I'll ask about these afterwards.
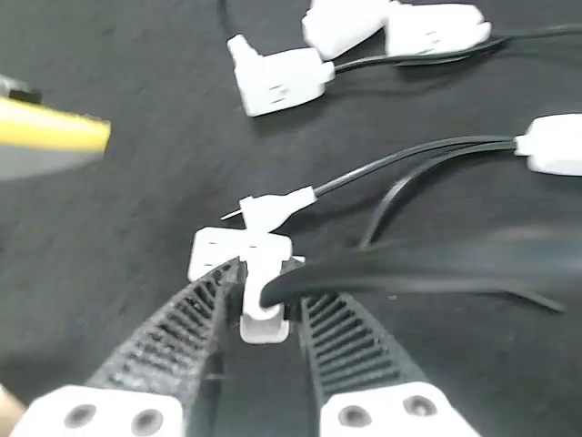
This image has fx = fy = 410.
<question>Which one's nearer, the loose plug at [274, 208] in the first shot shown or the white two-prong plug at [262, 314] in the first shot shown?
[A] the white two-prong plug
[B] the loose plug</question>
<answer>A</answer>
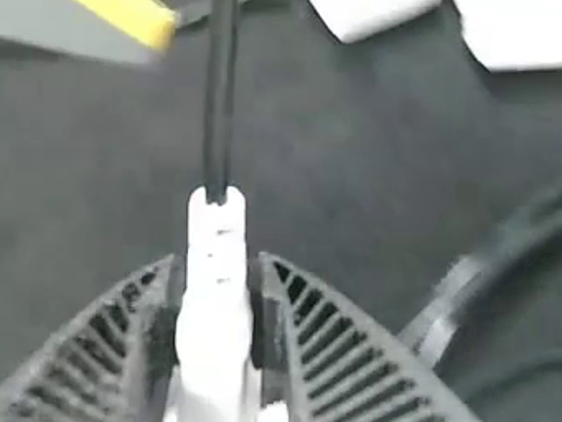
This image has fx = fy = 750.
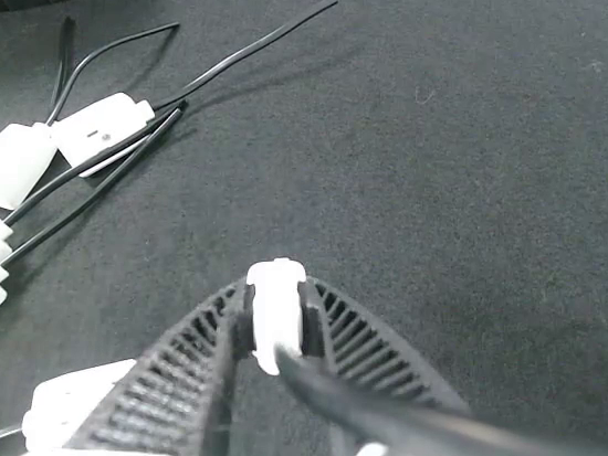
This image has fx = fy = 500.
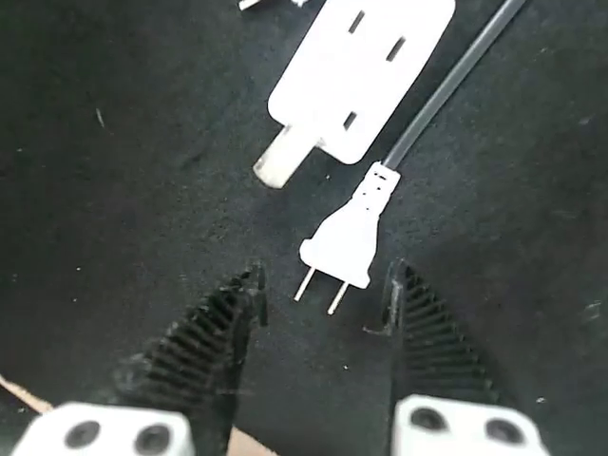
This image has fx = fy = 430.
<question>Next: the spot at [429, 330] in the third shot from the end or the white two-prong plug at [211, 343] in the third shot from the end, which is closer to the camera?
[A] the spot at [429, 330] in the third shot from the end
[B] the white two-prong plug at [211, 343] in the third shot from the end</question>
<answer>B</answer>
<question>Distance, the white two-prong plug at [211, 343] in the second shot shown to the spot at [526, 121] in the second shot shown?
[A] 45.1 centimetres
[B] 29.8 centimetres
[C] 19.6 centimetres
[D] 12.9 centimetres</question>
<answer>C</answer>
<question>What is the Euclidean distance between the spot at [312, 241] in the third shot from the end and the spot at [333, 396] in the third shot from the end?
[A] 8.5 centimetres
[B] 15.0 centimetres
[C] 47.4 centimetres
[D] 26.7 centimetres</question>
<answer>B</answer>
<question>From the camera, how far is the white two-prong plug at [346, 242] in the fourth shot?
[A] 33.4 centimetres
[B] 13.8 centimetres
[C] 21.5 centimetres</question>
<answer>B</answer>
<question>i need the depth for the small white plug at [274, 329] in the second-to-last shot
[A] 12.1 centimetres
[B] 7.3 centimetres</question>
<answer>A</answer>
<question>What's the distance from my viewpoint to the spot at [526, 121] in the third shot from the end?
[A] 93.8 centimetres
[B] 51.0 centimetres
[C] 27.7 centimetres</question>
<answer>C</answer>
